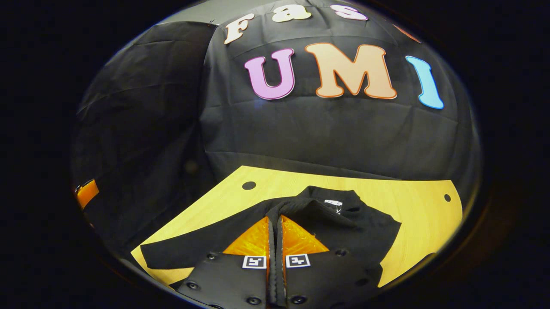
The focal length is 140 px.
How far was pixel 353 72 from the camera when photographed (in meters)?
0.384

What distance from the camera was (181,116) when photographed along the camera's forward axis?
0.732 metres

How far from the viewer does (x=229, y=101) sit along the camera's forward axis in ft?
2.594

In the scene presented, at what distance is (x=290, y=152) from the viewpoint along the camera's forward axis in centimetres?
75.4

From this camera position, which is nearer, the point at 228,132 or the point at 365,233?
the point at 365,233

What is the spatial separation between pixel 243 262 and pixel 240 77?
0.924 meters

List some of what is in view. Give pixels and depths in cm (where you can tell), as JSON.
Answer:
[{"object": "black garment", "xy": [369, 234], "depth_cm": 24.2}, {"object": "worktop", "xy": [421, 214]}]

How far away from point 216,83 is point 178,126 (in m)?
0.434

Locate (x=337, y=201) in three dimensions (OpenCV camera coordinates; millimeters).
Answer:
(193, 112, 377)

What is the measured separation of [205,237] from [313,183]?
0.413 meters

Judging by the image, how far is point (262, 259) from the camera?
6.9 centimetres

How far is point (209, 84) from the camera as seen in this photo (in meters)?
0.791

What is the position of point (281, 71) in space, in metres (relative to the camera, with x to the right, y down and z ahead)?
(0.047, -0.544, 0.546)

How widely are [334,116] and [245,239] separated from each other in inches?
24.64

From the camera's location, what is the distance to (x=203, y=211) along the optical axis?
1.353 feet

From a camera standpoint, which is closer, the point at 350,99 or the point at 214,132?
the point at 350,99

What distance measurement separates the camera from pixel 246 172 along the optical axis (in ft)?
2.169

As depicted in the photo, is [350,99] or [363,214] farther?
[350,99]
